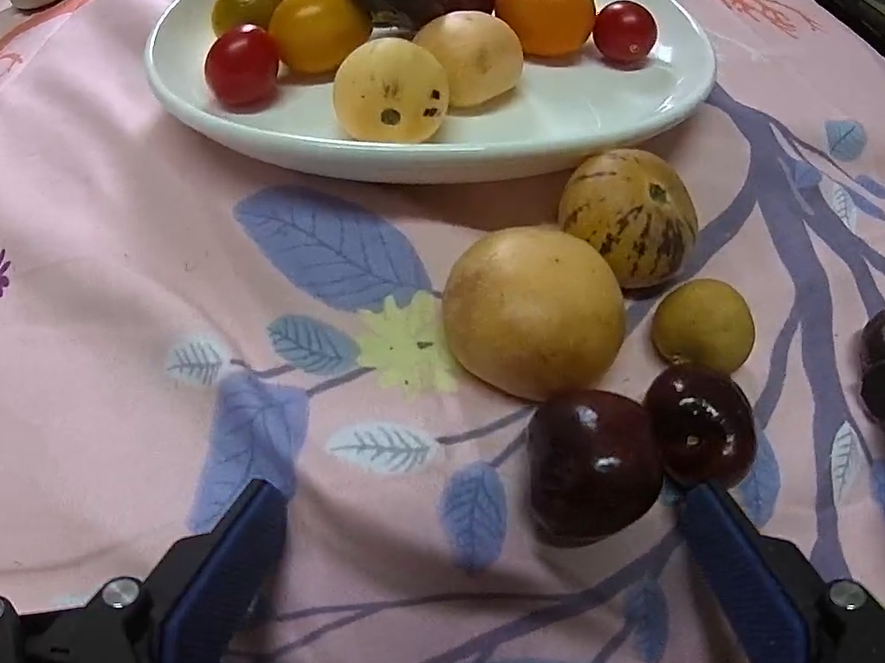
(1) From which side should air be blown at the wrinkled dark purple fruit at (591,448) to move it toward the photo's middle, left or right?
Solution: Right.
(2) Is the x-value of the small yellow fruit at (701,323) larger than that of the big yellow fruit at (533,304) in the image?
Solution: Yes.
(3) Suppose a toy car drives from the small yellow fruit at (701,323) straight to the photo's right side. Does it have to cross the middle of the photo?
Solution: No.
